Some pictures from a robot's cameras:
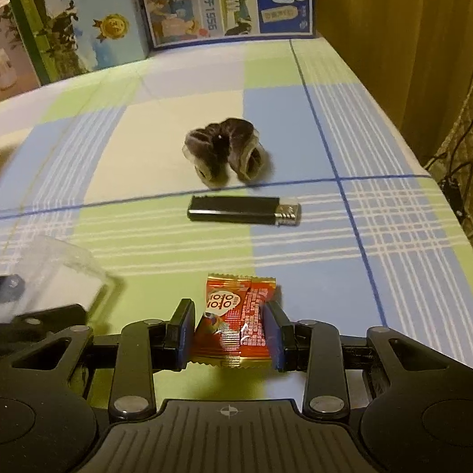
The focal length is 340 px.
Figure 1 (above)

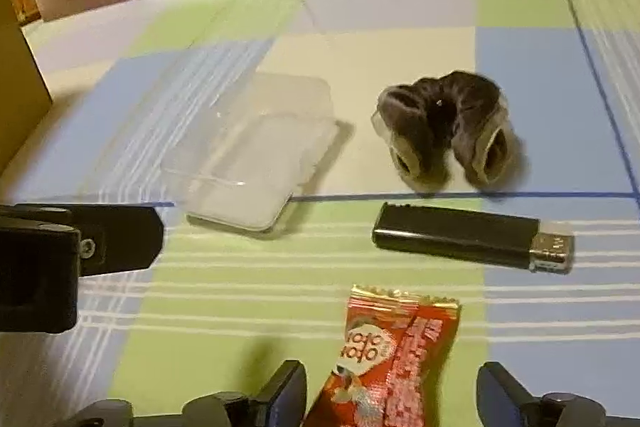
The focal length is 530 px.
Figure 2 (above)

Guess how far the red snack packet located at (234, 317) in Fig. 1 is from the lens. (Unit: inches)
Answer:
~5.7 in.
